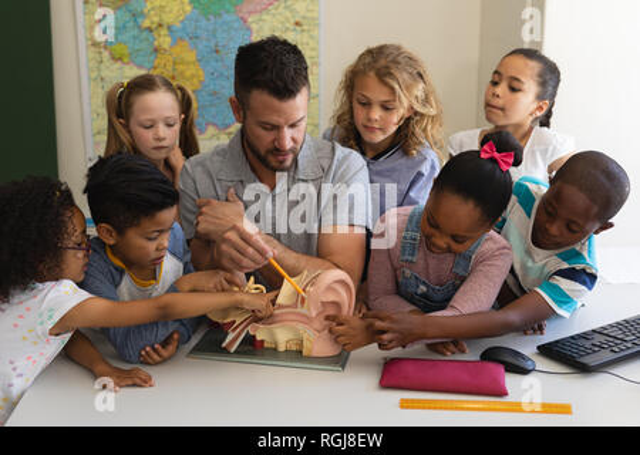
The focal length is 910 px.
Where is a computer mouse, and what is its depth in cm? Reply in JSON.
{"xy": [509, 359], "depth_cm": 167.2}
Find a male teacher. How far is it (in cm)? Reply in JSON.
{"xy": [276, 179], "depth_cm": 203.9}
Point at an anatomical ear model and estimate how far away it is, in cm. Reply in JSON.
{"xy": [296, 316], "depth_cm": 172.4}
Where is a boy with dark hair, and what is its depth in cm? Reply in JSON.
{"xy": [535, 253], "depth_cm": 191.2}
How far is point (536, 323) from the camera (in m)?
1.834
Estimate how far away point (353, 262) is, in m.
1.970
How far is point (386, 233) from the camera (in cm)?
189.9
